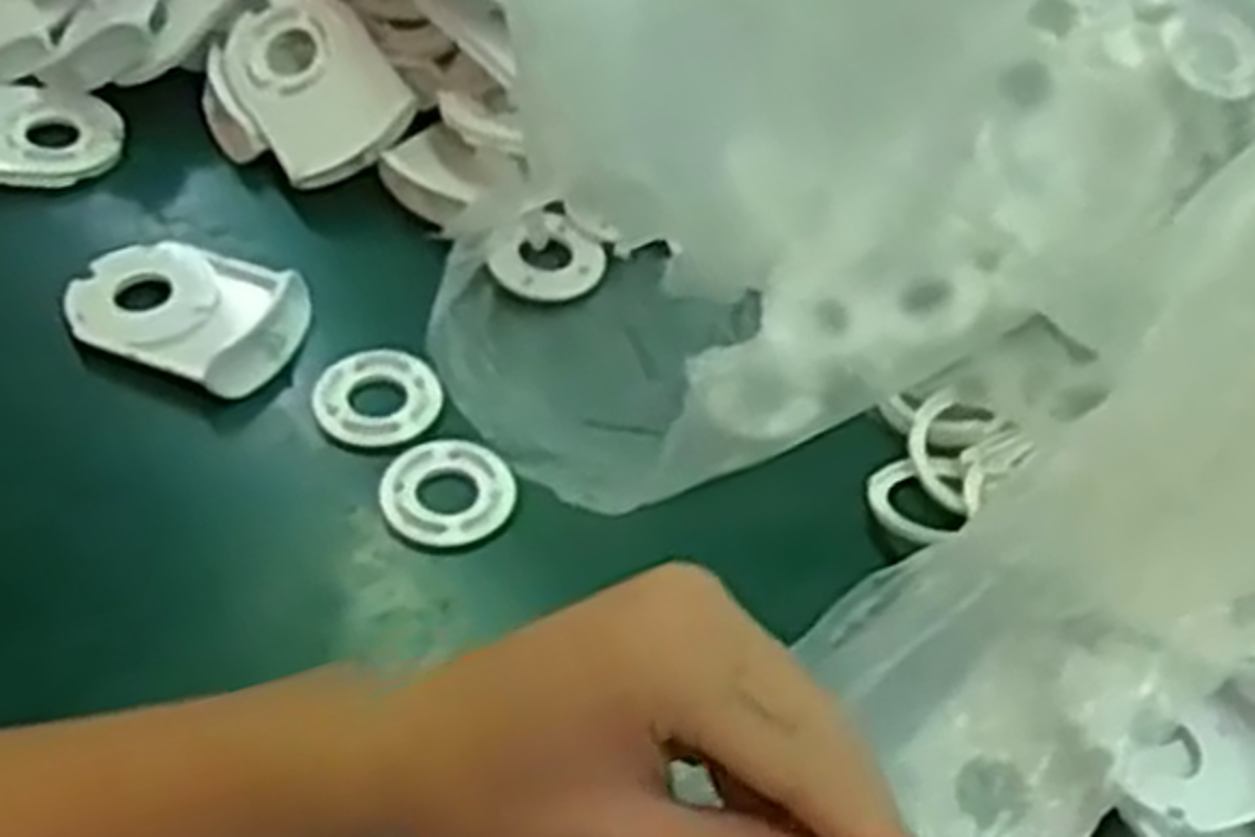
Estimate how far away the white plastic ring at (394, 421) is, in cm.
54.8
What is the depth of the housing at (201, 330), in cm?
56.6
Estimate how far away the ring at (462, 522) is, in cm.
52.4
